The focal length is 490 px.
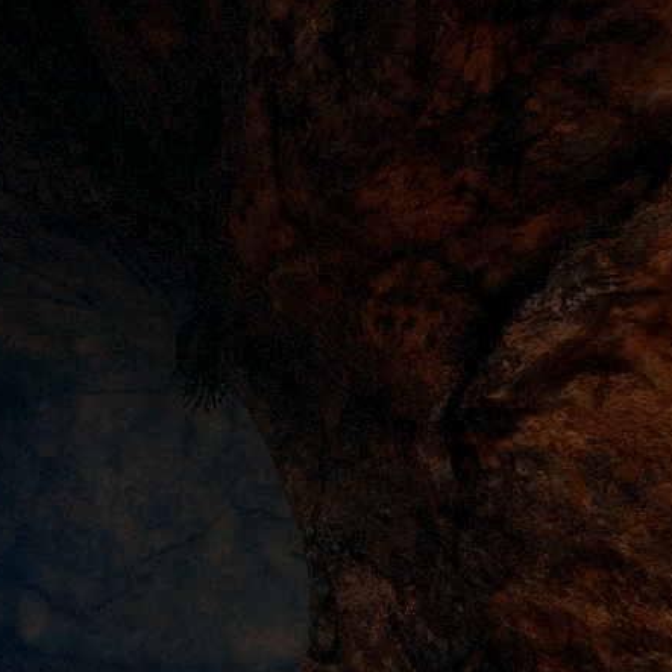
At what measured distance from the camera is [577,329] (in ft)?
4.11

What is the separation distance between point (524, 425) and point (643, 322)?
0.35 metres

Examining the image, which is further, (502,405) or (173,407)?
(173,407)

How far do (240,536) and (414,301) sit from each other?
771cm

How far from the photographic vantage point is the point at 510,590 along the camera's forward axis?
128cm

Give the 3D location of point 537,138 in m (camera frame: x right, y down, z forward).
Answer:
(0.54, -0.52, 1.43)

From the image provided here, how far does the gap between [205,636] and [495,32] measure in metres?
8.05

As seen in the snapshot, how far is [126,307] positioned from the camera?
6.18 m

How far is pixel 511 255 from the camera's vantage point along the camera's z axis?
61.0 inches

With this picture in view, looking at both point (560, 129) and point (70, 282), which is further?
point (70, 282)

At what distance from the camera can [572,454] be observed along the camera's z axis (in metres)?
1.16

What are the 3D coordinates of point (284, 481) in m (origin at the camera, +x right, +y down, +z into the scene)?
(-0.41, 1.16, 3.70)

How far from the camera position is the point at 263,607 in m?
7.84

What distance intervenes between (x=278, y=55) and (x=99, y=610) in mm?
8069

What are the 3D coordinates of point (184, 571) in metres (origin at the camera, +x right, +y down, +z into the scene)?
(-2.53, 3.92, 7.53)

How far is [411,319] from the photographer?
1729 millimetres

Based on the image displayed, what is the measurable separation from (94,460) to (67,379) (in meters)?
1.53

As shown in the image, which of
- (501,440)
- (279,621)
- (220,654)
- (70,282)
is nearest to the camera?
(501,440)

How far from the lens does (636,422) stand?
3.46 feet

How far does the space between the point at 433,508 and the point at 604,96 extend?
1278mm

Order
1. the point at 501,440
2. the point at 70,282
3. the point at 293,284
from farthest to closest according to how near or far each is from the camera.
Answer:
1. the point at 70,282
2. the point at 293,284
3. the point at 501,440

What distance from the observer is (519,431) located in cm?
127

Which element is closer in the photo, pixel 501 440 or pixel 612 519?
pixel 612 519
